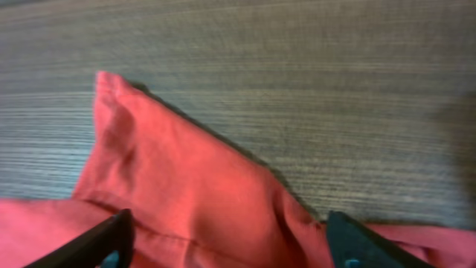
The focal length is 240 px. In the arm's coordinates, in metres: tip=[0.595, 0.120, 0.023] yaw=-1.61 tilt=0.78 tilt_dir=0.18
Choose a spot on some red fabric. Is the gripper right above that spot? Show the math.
Red fabric: pixel (222, 219)
Going straight down, the gripper lands at: (246, 220)
Error right in the picture ≈ -0.012 m
Error up in the picture ≈ 0.001 m
Picture right, in the arm's axes = (cos(yaw), sin(yaw)) = (cos(-1.61), sin(-1.61)) = (-0.039, -0.999)
Picture up, in the arm's axes = (-sin(yaw), cos(yaw)) = (0.999, -0.039)
Move = error right * picture right + error up * picture up = -0.012 * (-0.039, -0.999) + 0.001 * (0.999, -0.039) = (0.001, 0.012) m
Goal = tip + move = (0.595, 0.120) + (0.001, 0.012) = (0.596, 0.132) m
Length of the move = sqrt(0.001^2 + 0.012^2) = 0.012 m
Lined up (within 0.02 m)? 0.012 < 0.02, so yes
